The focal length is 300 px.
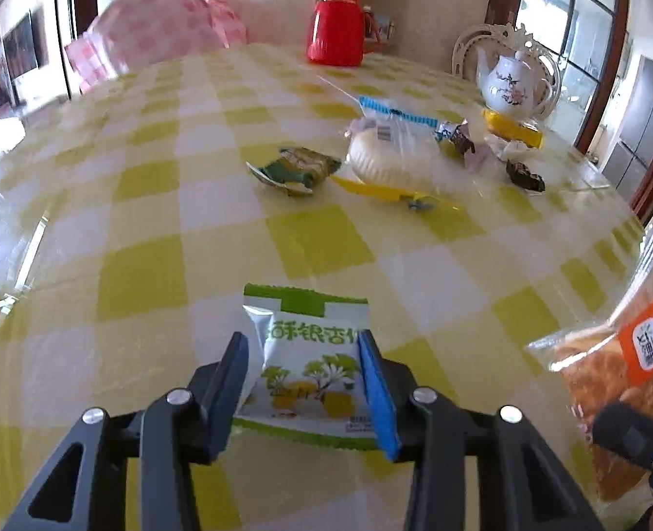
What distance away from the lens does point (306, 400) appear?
0.328 feet

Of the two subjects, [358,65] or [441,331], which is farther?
[358,65]

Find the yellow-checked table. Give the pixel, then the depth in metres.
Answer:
[149,296], 0.145 metres

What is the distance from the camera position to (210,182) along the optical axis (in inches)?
8.68

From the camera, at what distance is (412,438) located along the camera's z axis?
0.065 m

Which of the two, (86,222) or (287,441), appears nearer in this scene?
(287,441)

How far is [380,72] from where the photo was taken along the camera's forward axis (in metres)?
0.600

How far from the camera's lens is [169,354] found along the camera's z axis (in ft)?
0.414

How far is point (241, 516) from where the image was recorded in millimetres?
84

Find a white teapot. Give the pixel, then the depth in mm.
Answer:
(516, 82), 463 mm

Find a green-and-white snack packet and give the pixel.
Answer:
[307, 369]

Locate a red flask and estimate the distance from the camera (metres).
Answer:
[338,23], 0.515 metres

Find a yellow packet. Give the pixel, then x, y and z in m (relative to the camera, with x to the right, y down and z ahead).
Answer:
(513, 123), at (0.317, -0.233, 0.387)

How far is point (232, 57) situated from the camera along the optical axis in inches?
24.36

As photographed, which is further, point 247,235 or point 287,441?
point 247,235

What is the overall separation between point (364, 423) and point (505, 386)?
0.095 meters

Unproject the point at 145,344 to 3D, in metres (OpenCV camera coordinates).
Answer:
(-0.090, 0.040, 0.127)

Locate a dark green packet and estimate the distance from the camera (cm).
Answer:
[294,170], 20.9 cm

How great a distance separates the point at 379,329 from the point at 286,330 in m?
0.058

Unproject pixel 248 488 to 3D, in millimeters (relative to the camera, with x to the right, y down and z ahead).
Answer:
(-29, 90, 93)

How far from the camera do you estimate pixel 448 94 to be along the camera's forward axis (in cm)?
56.4

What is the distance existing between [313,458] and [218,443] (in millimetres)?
57

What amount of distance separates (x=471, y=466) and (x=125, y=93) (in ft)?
2.247
